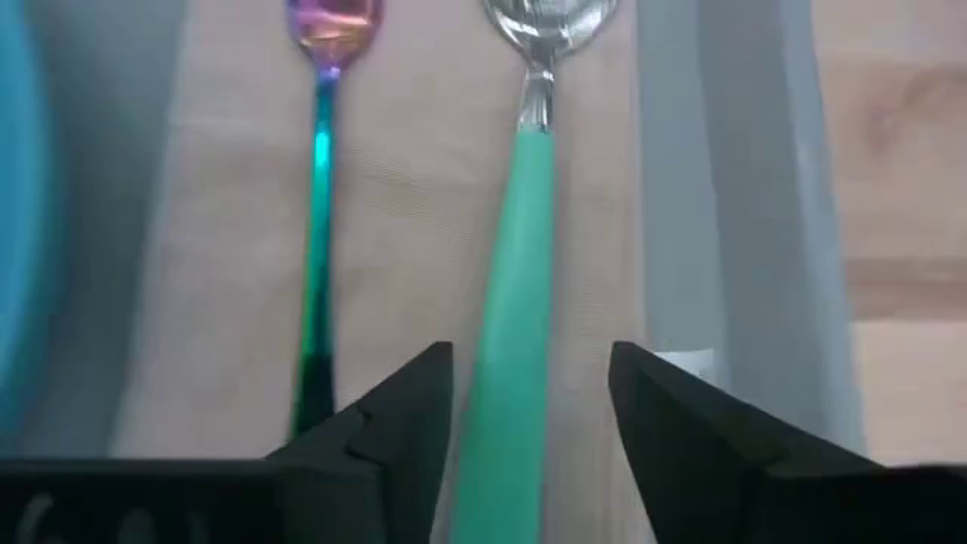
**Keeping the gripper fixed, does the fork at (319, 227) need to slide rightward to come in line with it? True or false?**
True.

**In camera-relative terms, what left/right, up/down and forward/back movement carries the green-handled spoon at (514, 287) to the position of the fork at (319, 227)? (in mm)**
left 48, up 15, forward 10

